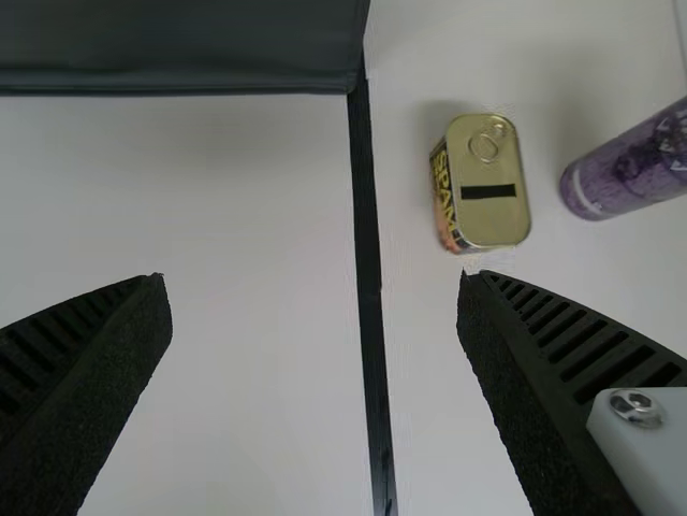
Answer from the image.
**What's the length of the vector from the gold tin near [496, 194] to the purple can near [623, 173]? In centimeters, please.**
8.7 cm

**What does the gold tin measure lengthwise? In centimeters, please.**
10.1 cm

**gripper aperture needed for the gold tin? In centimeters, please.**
6.5 cm

